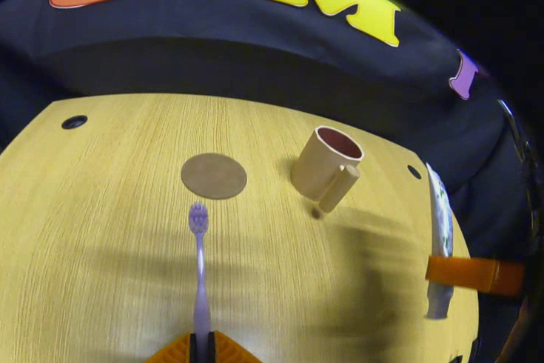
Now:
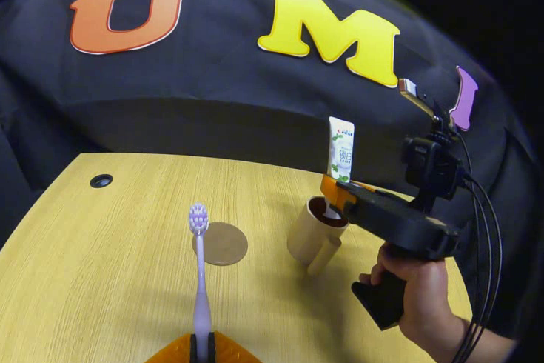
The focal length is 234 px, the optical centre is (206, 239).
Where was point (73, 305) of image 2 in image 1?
[40, 260]
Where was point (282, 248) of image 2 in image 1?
[286, 183]
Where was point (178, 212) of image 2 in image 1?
[162, 147]
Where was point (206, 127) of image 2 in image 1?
[193, 64]
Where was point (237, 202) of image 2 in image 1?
[231, 135]
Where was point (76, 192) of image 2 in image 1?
[46, 136]
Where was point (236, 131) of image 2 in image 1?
[226, 68]
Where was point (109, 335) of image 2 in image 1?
[84, 293]
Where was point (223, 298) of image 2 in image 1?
[223, 239]
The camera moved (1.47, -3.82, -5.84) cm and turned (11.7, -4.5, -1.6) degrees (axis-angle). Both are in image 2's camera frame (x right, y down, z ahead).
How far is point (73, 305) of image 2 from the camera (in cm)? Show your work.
Same point in image 1: (40, 260)
Lens distortion: too large to triangulate
Estimated depth ≈ 27.9 cm
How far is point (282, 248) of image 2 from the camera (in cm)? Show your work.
Same point in image 1: (286, 183)
Lens distortion: too large to triangulate
Estimated depth ≈ 37.3 cm
